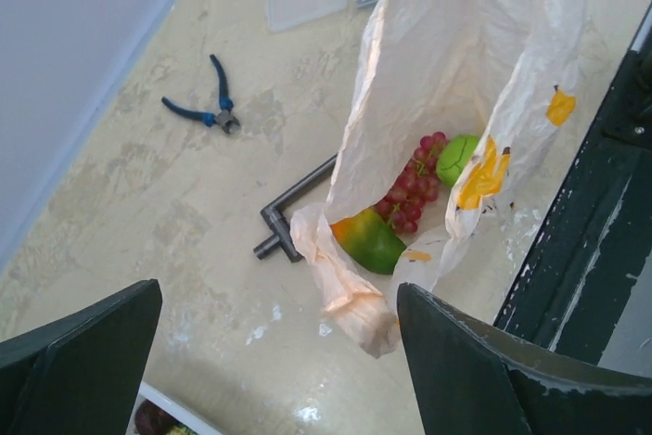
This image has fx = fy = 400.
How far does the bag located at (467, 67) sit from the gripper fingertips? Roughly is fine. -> About 35 cm.
